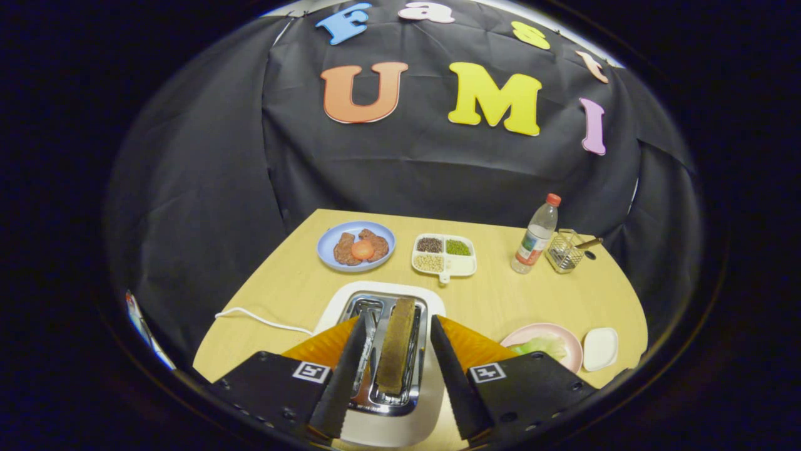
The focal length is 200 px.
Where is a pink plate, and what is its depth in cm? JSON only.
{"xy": [554, 329], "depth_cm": 26.5}
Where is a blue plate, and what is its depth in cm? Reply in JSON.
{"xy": [326, 247], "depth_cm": 49.2}
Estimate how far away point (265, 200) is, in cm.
64.3
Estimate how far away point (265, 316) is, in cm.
29.2
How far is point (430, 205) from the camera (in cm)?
77.6
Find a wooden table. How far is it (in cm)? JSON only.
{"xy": [500, 294], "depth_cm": 40.3}
